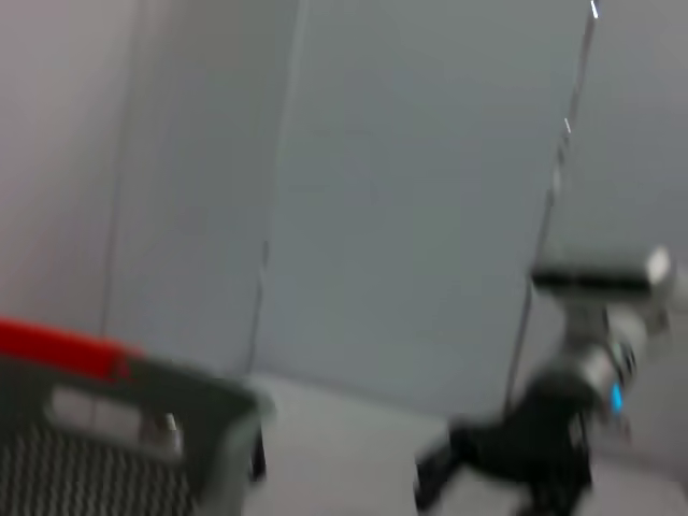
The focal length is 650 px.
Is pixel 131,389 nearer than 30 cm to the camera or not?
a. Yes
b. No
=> b.
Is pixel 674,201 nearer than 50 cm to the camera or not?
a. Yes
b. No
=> b.
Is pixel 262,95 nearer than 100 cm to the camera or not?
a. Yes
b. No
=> a.
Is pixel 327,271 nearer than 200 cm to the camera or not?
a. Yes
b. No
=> a.
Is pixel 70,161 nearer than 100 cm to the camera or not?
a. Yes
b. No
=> a.
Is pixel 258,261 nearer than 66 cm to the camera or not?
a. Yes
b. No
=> b.
